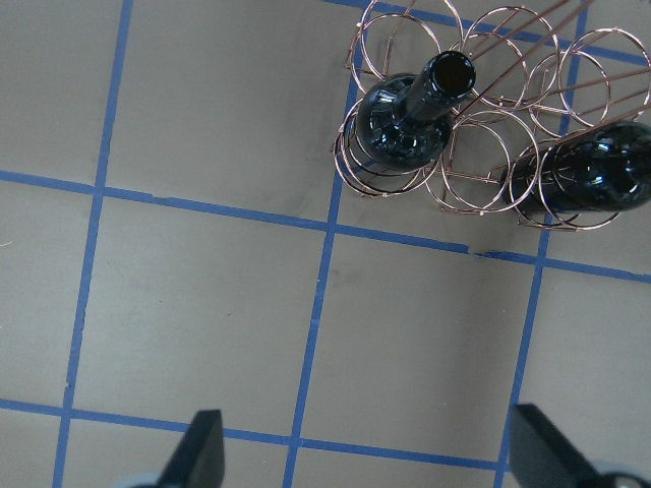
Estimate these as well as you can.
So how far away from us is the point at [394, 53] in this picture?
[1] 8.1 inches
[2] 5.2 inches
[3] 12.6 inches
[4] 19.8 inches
4
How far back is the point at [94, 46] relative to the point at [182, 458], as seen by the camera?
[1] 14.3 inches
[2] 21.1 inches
1
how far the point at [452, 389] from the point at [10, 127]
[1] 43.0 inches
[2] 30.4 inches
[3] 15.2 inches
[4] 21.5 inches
4
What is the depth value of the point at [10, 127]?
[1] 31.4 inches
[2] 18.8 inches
2
